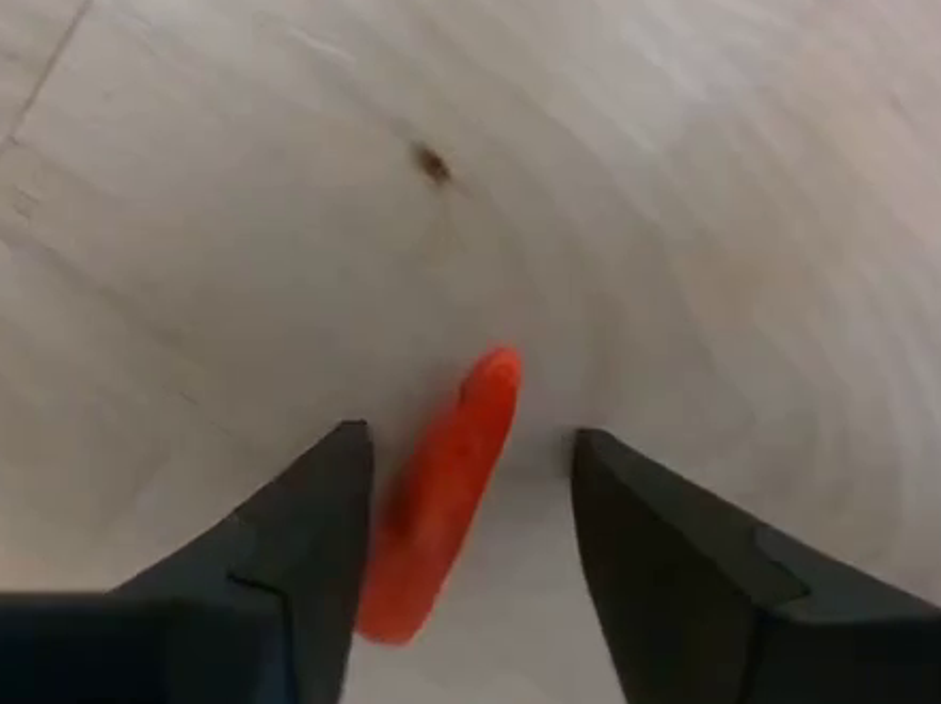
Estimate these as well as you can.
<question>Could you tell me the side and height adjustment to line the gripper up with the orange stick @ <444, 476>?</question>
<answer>left: 0.6 cm, down: 0.1 cm</answer>
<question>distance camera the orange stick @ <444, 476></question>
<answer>10.4 cm</answer>
